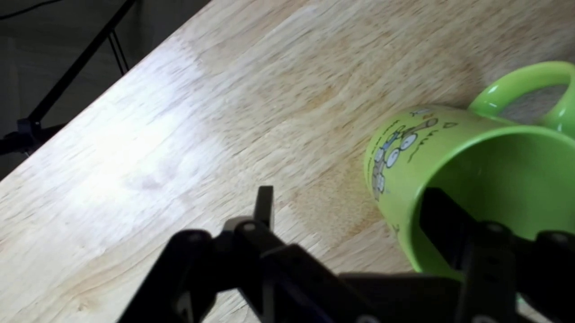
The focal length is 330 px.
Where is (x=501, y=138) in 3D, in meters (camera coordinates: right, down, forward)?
(0.119, -0.014, 0.185)

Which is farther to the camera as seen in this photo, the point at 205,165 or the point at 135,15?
the point at 135,15

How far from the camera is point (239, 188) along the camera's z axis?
240mm

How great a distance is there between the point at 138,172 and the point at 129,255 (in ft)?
0.230

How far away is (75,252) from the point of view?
10.13 inches

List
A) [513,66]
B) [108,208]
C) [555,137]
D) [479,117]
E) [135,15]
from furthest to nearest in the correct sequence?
[135,15] → [108,208] → [513,66] → [479,117] → [555,137]

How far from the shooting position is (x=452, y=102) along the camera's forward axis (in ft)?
0.726

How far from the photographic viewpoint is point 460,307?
7.4cm

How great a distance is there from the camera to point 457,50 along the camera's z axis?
212mm

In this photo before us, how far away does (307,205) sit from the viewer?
24.3 centimetres

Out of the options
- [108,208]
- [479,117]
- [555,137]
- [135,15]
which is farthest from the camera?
[135,15]

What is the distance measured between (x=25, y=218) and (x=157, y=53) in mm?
164

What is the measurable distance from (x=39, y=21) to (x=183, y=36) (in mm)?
933

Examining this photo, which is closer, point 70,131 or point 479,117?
point 479,117

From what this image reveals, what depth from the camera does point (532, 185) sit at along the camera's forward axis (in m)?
0.174

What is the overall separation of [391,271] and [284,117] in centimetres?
14.7

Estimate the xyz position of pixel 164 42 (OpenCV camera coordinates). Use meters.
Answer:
(-0.081, -0.078, 0.214)

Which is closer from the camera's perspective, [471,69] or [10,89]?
[471,69]

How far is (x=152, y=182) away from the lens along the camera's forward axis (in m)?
0.240

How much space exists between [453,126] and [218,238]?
0.376 ft

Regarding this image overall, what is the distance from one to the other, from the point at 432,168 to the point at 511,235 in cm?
3.6

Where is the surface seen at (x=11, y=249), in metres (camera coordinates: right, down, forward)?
(-0.217, 0.068, 0.258)

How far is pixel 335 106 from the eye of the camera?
22.3cm
